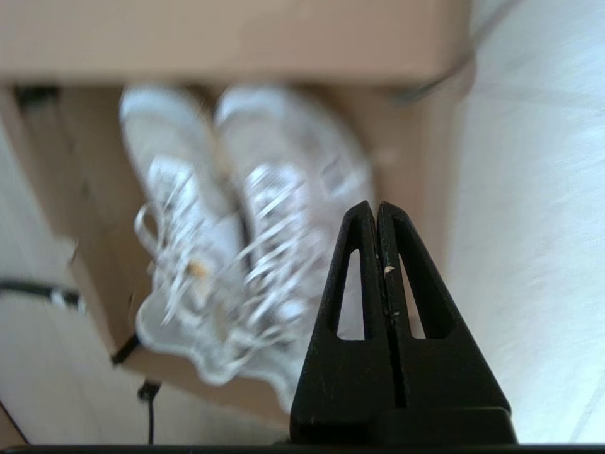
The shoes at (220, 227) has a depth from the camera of 0.293 meters.
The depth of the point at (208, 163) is 0.286 meters.
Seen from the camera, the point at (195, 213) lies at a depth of 0.290 meters.
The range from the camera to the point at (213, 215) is 0.290 meters.
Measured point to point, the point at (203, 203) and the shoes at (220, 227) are 0.020 meters apart.
